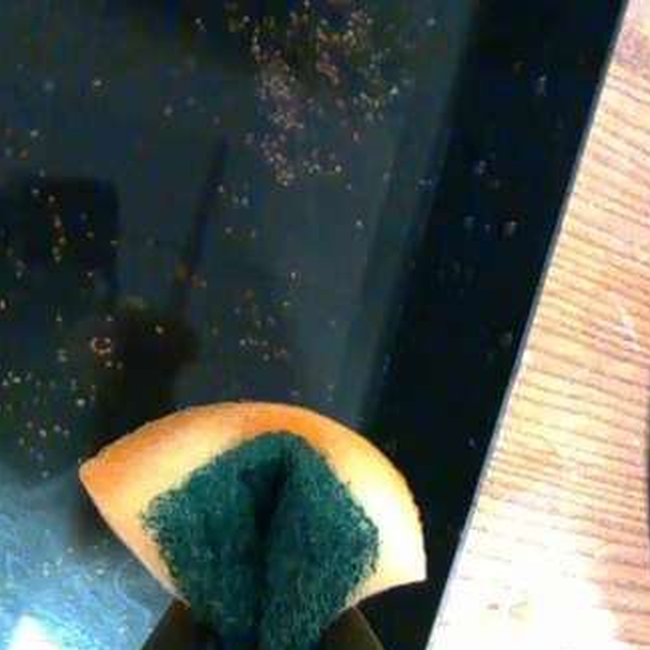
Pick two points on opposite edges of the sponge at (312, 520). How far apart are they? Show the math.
Actual span ≈ 3.3 cm
Endpoints: (181, 598), (396, 472)
Apparent span = √((396 - 181)² + (598 - 472)²) = 249 px
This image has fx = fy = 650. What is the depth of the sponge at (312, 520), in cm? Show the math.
Distance from the camera = focal length × actual span / apparent span = 650 × 3.3 / 249 = 8.6 cm
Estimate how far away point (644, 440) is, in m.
0.205
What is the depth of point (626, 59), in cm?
17.5
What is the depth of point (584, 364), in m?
0.191
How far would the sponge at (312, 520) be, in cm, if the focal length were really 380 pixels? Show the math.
Distance from the camera = focal length × actual span / apparent span = 380 × 3.3 / 249 = 5.0 cm
